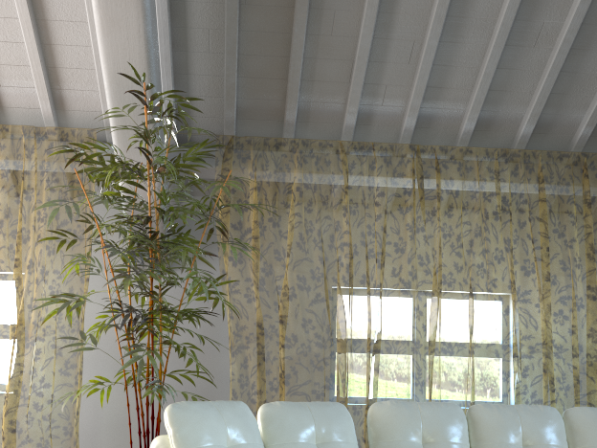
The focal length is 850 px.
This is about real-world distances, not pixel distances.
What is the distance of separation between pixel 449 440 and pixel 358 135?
2888 mm

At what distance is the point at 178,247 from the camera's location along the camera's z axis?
454cm

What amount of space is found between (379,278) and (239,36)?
21.7ft

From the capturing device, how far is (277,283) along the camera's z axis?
39.6ft

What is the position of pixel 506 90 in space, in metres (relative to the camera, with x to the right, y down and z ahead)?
(1.43, -0.92, 5.91)

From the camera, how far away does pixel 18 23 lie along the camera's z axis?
5.40 metres

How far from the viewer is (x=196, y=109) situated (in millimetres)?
5009

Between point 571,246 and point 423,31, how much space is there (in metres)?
6.85

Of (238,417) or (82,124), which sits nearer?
(238,417)

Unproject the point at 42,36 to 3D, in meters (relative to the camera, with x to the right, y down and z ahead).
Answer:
(-1.65, -1.21, 5.49)

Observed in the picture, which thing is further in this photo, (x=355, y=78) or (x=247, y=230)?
(x=247, y=230)

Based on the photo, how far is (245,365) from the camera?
11874 mm

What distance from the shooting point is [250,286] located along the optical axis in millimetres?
12213

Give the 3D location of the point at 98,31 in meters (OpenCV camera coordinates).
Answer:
(-1.11, -1.07, 4.72)

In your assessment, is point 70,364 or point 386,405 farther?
point 70,364

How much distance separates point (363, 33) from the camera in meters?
5.41

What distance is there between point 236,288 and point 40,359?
10.1 ft

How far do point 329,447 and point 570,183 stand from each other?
27.9ft

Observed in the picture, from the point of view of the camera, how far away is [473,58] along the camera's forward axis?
567 centimetres

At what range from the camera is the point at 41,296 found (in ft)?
38.7

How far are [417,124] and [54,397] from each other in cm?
849

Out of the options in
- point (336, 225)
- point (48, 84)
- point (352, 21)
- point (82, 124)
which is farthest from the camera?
point (336, 225)

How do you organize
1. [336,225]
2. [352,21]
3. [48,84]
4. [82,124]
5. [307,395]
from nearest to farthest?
1. [352,21]
2. [48,84]
3. [82,124]
4. [307,395]
5. [336,225]
